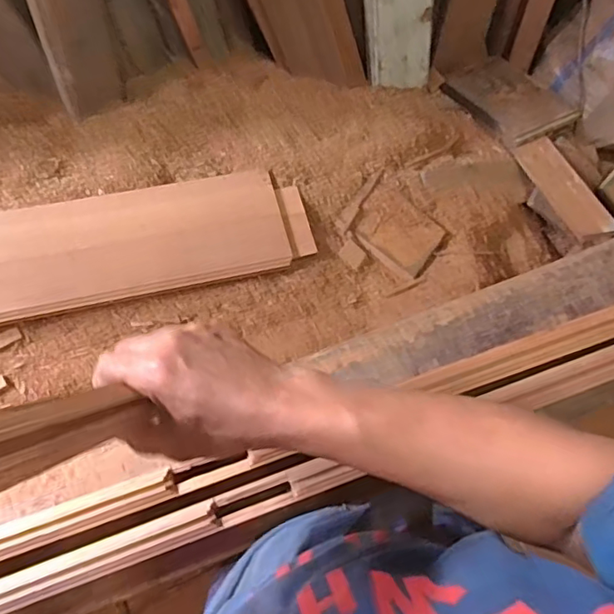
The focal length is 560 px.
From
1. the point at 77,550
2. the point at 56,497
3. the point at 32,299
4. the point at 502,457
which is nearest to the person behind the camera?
the point at 502,457

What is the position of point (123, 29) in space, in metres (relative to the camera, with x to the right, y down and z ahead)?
(-0.360, -0.544, 1.060)

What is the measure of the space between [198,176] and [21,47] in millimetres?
399

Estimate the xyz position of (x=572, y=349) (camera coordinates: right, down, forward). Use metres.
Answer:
(0.318, 0.050, 0.695)

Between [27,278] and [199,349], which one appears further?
[27,278]

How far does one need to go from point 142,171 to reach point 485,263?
2.211 feet

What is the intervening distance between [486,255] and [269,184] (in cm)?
44.2

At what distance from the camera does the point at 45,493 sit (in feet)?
2.39

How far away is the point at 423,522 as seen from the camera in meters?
0.54

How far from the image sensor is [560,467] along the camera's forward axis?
14.46 inches

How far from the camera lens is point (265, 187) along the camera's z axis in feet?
3.32

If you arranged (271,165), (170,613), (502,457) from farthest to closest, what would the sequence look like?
(170,613) → (271,165) → (502,457)

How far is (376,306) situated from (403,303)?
5.1 cm

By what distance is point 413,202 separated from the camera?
1.09 meters

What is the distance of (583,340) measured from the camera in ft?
2.29

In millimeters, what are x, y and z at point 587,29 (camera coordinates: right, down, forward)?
(607, -602, 1220)

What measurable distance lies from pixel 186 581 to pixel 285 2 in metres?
1.33

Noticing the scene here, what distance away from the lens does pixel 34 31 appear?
955 millimetres

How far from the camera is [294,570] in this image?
0.46 meters

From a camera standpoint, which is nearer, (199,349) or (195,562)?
(199,349)

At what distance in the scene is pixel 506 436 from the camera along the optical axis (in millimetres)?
382

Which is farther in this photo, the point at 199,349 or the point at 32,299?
the point at 32,299

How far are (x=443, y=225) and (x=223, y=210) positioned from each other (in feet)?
1.41
